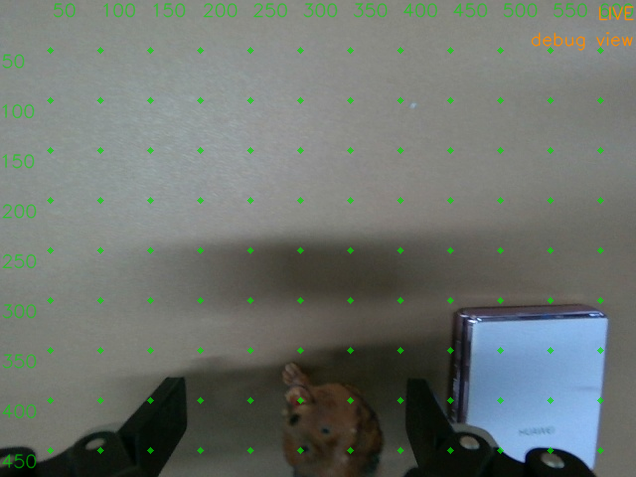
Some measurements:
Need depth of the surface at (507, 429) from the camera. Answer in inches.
7.5
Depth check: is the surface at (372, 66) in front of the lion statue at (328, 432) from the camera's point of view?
no
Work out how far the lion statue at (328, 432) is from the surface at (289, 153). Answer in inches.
4.5
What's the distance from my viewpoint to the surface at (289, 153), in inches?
6.7
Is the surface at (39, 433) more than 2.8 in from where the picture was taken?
yes
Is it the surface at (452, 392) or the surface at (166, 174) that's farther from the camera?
surface at (452, 392)
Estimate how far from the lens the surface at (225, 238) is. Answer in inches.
6.8
